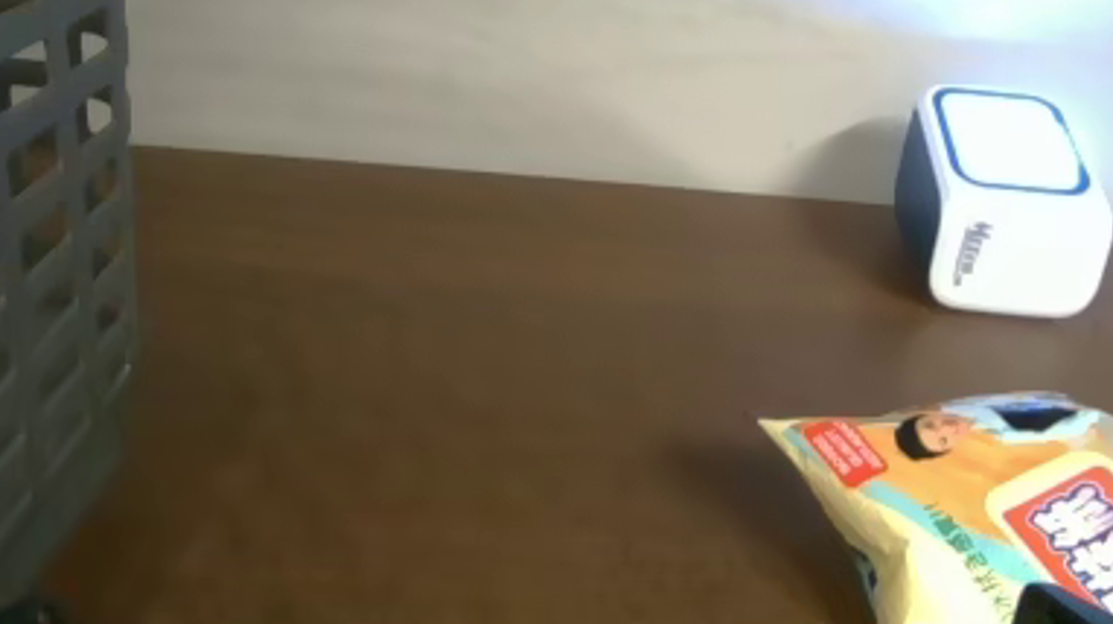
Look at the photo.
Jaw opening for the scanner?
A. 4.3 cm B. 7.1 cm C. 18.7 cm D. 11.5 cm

D. 11.5 cm

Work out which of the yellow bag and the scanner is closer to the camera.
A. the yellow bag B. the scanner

A. the yellow bag

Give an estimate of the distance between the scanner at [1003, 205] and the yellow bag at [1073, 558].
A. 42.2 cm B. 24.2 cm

B. 24.2 cm

